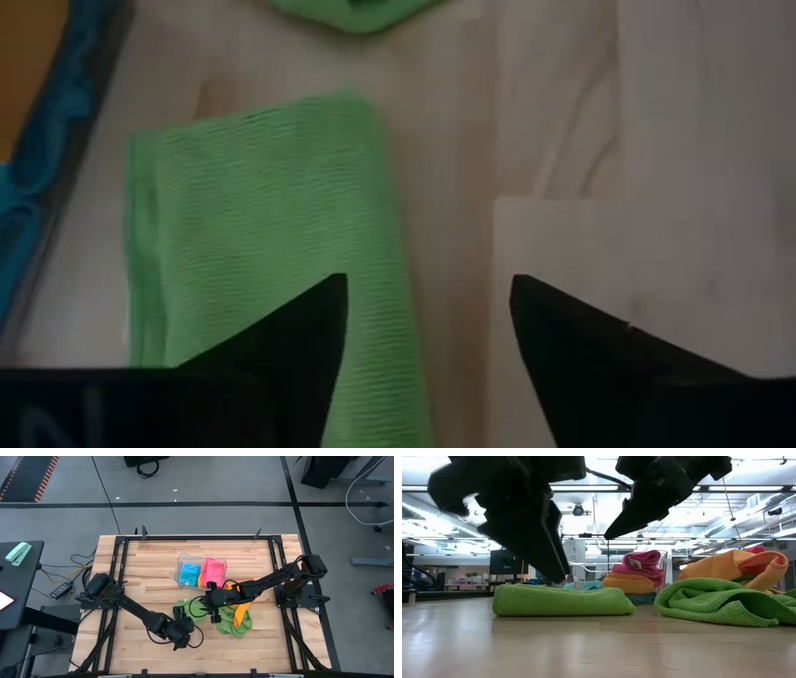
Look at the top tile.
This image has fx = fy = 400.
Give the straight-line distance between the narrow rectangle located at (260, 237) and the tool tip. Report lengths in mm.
76 millimeters
